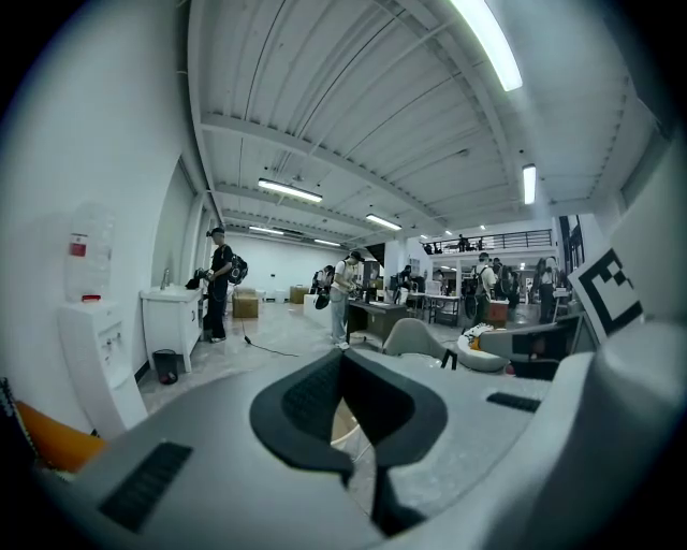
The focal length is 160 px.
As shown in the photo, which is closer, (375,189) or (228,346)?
(228,346)

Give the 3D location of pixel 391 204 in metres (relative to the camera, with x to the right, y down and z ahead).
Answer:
(1.217, -1.620, 3.653)

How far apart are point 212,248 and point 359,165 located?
4.73 metres

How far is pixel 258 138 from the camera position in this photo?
152.1 centimetres

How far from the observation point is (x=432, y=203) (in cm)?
330.9

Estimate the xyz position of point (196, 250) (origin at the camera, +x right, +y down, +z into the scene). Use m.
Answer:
(-3.586, -0.529, 3.278)

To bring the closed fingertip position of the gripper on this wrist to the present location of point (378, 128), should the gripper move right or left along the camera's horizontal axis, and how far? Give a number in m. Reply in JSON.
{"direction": "right", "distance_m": 0.457}

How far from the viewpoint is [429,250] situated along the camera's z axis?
16.195 ft

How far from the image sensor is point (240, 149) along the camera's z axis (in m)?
1.92

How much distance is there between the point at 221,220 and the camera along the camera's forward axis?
4513 millimetres

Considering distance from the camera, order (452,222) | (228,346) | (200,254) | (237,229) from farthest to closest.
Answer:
(237,229) → (452,222) → (200,254) → (228,346)

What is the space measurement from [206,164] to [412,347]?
3.67 meters

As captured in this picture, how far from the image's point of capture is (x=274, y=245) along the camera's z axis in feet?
17.01

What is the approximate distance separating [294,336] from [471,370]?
2.81 m

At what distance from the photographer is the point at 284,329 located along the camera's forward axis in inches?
124.58

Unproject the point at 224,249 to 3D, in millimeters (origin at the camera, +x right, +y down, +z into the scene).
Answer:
(-1677, -323, 2065)

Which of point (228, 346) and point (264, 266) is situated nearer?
point (228, 346)

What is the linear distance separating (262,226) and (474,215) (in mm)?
6343

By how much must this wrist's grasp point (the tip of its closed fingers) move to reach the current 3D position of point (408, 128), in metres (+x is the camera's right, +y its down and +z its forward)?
(0.822, -1.812, 1.410)

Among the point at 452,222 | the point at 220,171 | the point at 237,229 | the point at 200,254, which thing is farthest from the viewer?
the point at 237,229

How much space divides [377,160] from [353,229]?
3.01 meters

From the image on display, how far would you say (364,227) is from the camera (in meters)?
4.84

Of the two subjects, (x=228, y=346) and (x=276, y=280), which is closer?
(x=228, y=346)

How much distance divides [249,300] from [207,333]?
156.2 centimetres

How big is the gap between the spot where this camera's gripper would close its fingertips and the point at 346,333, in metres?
2.70

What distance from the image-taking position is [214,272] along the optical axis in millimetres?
2019

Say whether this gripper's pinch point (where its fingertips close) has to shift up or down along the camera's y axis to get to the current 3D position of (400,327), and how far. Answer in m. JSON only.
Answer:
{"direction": "down", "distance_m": 0.386}
